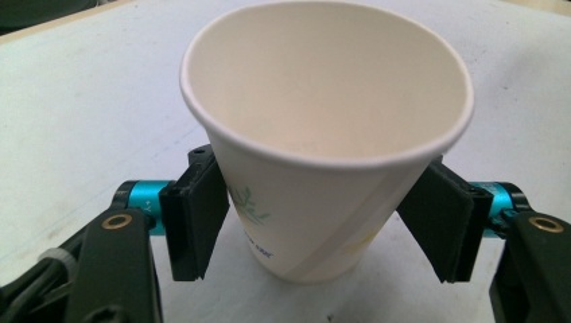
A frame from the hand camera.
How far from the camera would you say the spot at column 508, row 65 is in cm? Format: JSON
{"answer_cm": 22.5}
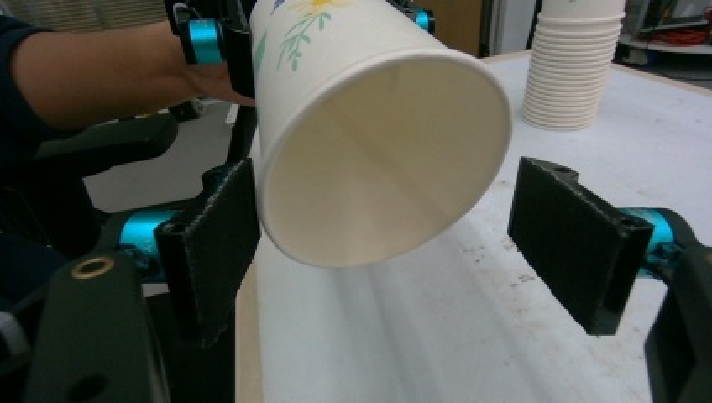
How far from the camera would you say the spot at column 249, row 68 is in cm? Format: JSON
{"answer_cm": 12.1}
